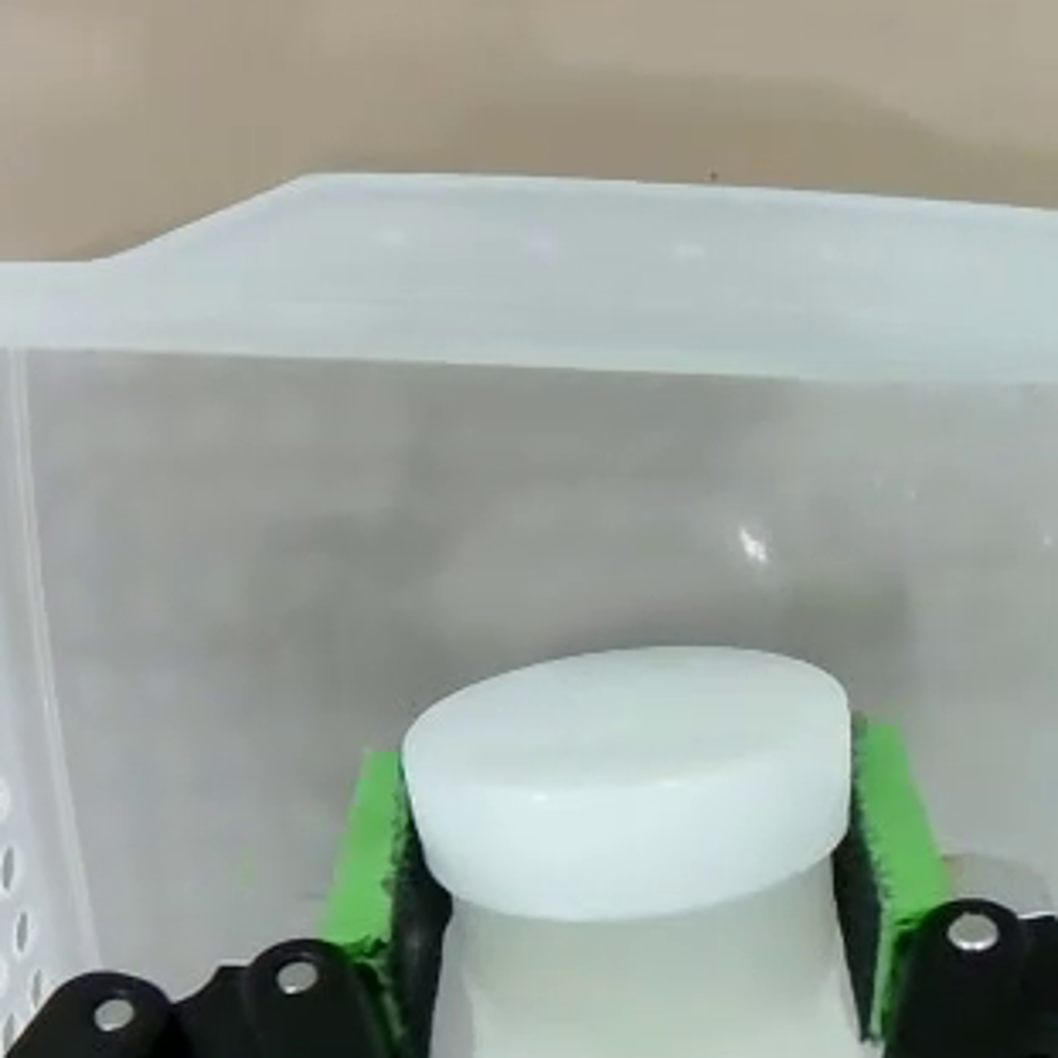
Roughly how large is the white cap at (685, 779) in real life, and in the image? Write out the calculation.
True size ~ 4.8 cm
Edges: (413, 800), (848, 767)
Size in the image = sqrt((848 - 413)**2 + (800 - 767)**2) = 436 px
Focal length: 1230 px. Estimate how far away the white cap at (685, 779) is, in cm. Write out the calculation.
Depth = focal length * true size / size in the image = 1230 * 4.8 / 436 = 13.5 cm
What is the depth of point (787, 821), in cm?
12.7
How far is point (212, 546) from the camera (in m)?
0.163
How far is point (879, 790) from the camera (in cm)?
13.4
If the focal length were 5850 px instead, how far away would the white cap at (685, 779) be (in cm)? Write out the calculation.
Depth = focal length * true size / size in the image = 5850 * 4.8 / 436 = 64.4 cm
